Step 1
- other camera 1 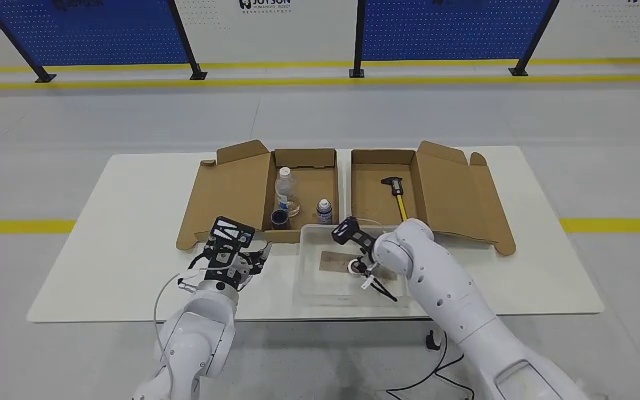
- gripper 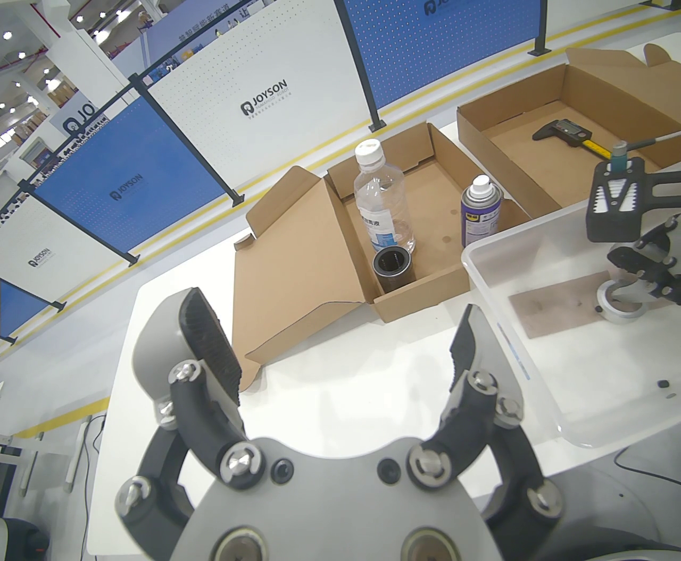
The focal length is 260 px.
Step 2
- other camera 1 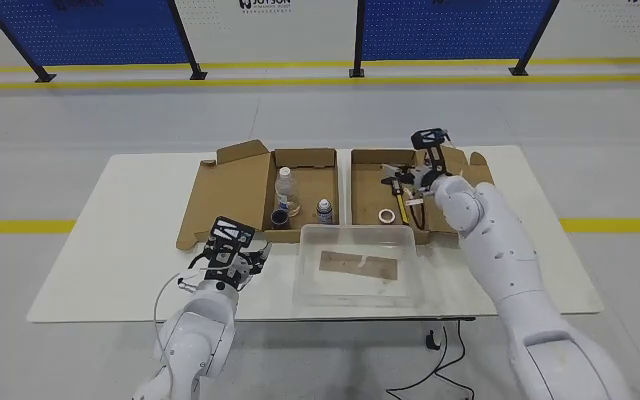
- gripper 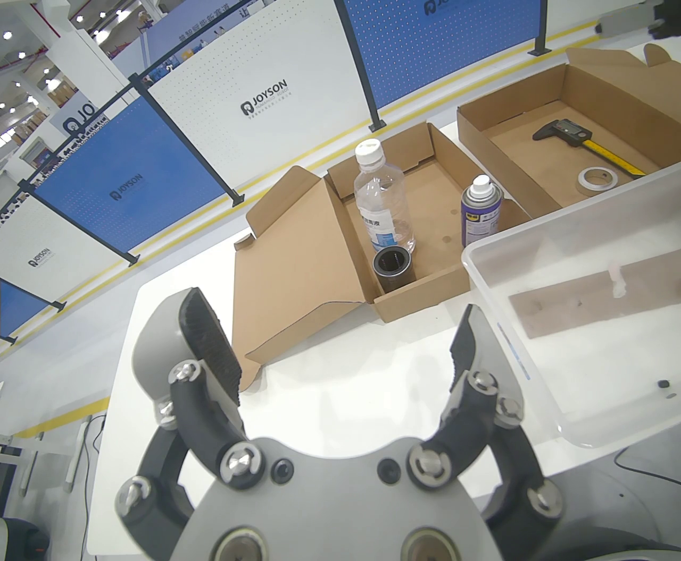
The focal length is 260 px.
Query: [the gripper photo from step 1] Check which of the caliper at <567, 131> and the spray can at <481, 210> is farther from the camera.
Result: caliper
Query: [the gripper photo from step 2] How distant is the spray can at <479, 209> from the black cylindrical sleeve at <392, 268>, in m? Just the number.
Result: 0.12
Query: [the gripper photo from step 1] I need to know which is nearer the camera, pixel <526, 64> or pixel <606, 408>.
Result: pixel <606, 408>
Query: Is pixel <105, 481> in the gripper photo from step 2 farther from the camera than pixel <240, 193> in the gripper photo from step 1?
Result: no
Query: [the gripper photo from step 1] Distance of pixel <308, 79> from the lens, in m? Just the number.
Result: 1.89
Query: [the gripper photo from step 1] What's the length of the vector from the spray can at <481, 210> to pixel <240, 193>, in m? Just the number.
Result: 2.67
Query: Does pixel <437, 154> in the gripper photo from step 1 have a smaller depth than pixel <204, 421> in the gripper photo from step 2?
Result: no
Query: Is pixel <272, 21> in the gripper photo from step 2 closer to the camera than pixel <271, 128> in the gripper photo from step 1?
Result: yes
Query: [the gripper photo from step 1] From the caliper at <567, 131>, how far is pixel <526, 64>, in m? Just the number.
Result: 2.35
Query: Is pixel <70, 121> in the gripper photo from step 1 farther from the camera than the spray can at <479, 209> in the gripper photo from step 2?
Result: yes
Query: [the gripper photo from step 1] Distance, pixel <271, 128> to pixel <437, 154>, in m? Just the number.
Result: 2.14
